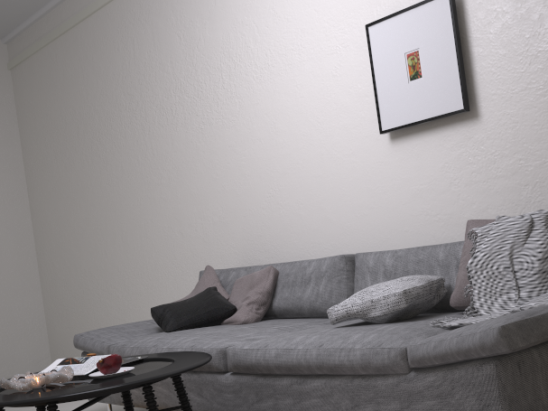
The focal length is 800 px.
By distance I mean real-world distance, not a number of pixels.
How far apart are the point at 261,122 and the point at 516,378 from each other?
2977 millimetres

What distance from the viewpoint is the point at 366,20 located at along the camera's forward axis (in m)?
4.30

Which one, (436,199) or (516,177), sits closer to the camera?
(516,177)

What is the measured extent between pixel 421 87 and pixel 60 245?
181 inches

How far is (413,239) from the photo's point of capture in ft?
13.5

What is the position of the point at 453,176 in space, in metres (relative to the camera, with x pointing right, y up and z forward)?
(0.88, 0.14, 3.90)

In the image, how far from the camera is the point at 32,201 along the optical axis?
26.1 ft

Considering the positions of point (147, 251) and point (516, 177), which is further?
point (147, 251)

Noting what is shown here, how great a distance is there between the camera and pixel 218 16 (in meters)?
5.35

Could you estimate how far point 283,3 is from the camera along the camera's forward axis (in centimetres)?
482

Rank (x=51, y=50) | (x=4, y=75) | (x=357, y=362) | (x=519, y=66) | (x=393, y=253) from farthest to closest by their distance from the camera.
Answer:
(x=4, y=75) > (x=51, y=50) > (x=393, y=253) > (x=519, y=66) > (x=357, y=362)

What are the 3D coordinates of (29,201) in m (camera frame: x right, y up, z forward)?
(-2.36, 0.03, 8.02)

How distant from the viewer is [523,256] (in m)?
3.01

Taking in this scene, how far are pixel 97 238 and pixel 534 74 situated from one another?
4.43 m

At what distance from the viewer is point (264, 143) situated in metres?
5.05

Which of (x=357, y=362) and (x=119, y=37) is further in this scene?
(x=119, y=37)

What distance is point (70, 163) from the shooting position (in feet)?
23.7

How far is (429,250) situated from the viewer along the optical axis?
3.67 metres

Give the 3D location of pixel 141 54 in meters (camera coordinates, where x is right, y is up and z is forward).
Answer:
(-0.98, 1.12, 6.15)

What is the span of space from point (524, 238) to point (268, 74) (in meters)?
2.38

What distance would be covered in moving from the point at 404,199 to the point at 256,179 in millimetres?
1274

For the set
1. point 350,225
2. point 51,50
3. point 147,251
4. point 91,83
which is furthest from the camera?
point 51,50

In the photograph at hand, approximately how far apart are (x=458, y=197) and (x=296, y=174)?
123cm
